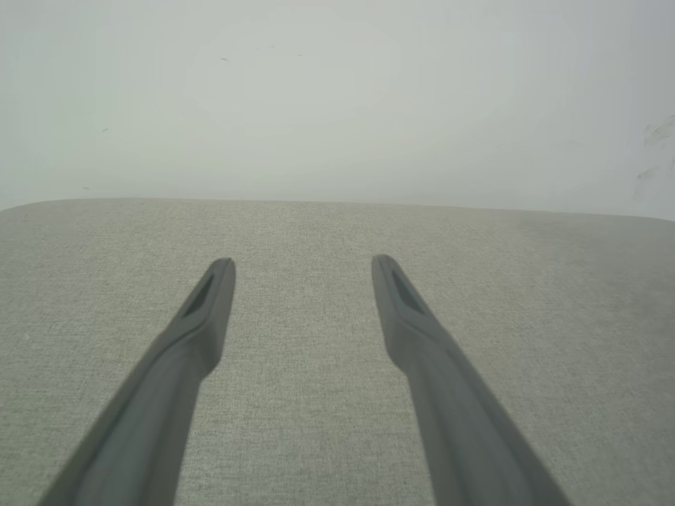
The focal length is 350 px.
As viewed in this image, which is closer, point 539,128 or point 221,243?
point 221,243

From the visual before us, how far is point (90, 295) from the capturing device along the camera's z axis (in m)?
0.283

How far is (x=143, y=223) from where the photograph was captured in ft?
1.293

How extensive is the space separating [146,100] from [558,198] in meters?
0.829

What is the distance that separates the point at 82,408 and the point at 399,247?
310mm

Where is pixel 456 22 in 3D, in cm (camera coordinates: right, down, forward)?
(19.0, -36.9, 53.9)

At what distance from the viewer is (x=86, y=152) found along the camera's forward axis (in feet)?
1.938

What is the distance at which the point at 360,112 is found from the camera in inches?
23.65

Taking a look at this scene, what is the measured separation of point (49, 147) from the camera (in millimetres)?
578

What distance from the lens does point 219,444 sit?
0.197 meters

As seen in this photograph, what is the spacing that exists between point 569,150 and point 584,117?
66mm

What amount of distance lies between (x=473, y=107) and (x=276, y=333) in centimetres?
56.0

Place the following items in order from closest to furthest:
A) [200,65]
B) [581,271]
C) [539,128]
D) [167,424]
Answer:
[167,424], [581,271], [200,65], [539,128]

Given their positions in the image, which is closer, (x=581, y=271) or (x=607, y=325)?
(x=607, y=325)

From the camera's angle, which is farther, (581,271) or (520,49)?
(520,49)

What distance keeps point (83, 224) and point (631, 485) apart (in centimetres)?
53.5

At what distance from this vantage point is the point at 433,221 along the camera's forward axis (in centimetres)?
45.2

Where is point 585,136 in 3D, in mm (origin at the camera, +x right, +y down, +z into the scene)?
(481, -227, 673)

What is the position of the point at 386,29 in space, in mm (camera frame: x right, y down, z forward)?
(77, -355, 533)

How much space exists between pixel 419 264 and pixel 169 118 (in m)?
0.495

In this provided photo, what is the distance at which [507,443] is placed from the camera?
5.6 cm

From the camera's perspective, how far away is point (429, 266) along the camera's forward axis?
14.26 inches

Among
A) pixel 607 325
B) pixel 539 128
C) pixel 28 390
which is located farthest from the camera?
pixel 539 128
